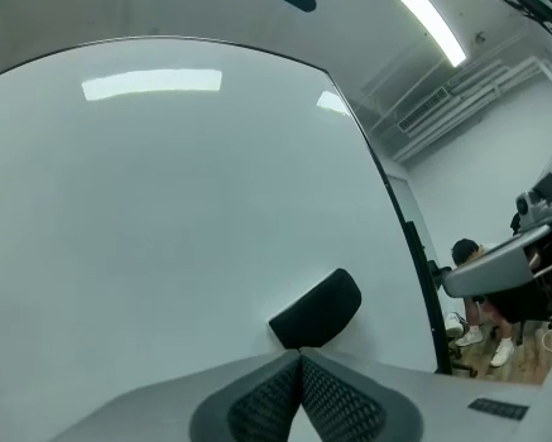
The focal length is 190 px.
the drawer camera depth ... not in frame
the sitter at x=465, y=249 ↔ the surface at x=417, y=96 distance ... 251 cm
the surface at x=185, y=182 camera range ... 22 cm
